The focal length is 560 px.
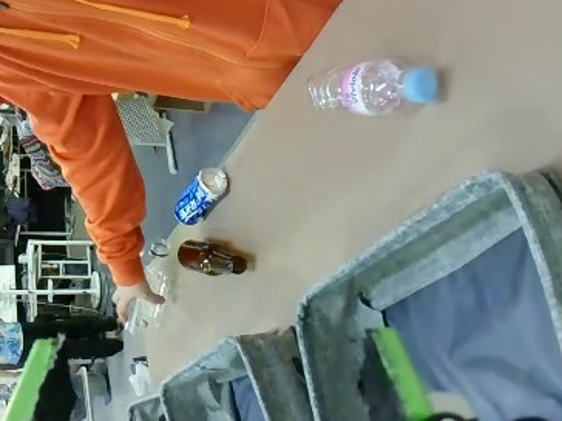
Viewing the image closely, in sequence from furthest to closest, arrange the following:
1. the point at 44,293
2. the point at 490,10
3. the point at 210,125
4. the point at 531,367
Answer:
1. the point at 44,293
2. the point at 210,125
3. the point at 490,10
4. the point at 531,367

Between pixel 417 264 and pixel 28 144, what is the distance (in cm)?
269.9

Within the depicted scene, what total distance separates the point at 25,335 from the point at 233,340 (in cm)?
441.1

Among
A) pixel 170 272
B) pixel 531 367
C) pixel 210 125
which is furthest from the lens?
pixel 210 125

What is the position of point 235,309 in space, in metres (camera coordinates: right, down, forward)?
(-0.070, 0.157, 0.867)

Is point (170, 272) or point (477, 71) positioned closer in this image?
point (477, 71)

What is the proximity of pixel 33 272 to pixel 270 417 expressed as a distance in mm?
5578

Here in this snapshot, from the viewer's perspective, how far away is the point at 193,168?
330.5 cm

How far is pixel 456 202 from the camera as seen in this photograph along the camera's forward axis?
39.9 cm

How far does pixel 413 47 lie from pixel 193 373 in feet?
1.740

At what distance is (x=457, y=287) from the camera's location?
19.00 inches

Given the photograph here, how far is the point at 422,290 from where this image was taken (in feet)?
1.706

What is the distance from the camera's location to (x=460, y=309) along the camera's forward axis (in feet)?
1.572

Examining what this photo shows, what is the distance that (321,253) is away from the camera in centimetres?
67.3

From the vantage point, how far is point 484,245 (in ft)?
1.493

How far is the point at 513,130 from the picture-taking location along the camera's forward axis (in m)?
0.436

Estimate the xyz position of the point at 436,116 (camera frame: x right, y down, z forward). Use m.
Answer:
(0.150, -0.088, 0.513)

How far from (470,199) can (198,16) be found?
378 millimetres

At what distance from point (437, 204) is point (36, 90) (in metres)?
0.586

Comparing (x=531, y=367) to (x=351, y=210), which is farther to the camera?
(x=351, y=210)

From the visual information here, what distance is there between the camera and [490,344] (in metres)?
0.448

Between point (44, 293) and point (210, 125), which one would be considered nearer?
point (210, 125)

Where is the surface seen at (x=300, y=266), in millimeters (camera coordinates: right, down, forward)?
(25, 71, 711)
